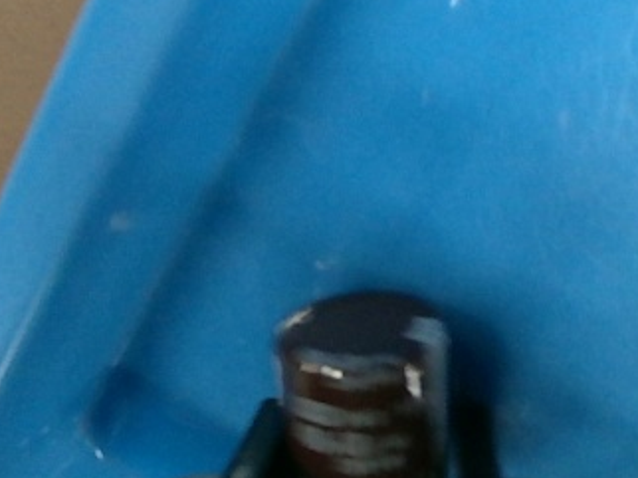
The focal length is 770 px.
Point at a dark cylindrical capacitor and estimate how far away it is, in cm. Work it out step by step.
Pixel: (361, 441)
Opposite edges: (288, 445), (446, 442)
Apparent span = √((446 - 288)² + (445 - 442)²) = 158 px
Physical span ≈ 2.8 cm
Distance from the camera = focal length × physical span / apparent span = 770 × 2.8 / 158 = 13.6 cm
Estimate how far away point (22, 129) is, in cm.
14.8
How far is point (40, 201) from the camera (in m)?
0.117
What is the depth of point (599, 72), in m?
0.130
